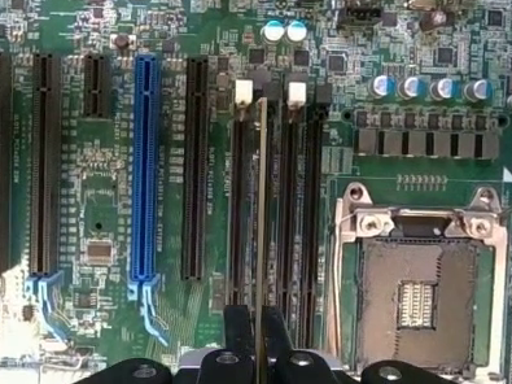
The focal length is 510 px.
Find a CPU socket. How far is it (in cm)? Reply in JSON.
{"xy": [420, 296], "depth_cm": 21.6}
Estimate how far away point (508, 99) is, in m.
0.215
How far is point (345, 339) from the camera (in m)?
0.215
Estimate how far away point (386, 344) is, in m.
0.215
